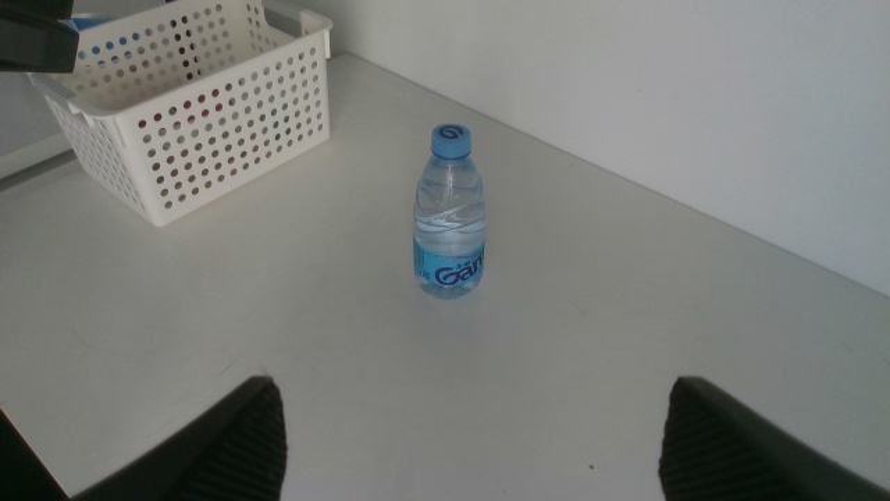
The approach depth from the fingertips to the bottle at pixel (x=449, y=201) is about 39cm.
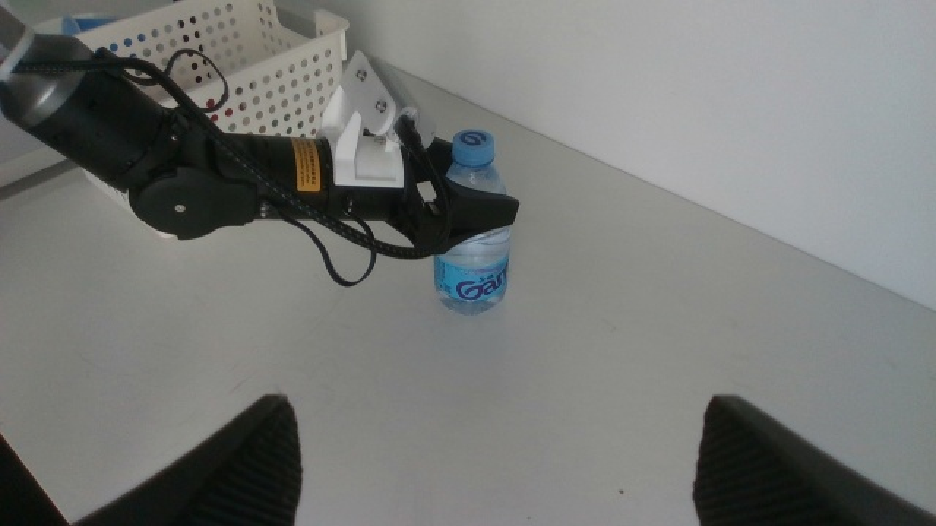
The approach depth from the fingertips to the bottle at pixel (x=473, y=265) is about 40cm.
